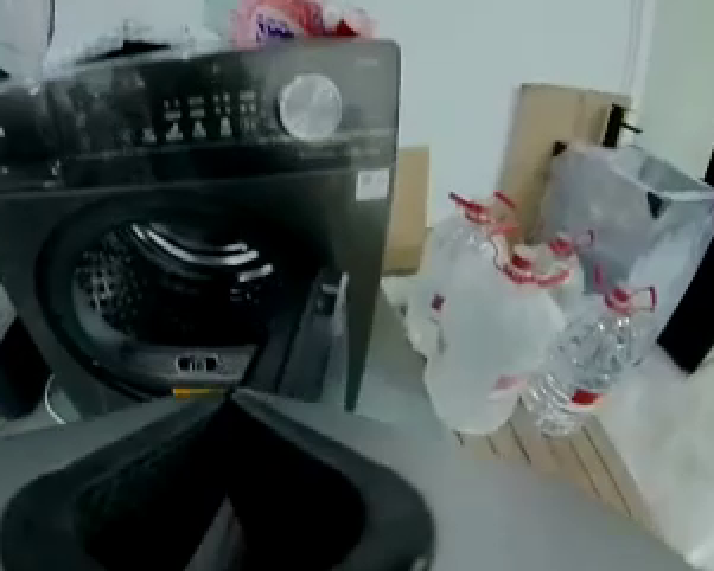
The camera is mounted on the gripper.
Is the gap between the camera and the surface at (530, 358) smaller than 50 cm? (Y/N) N
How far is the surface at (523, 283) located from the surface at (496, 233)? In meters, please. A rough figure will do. 0.15 m
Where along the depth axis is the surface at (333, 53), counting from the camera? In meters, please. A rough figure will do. 0.31 m
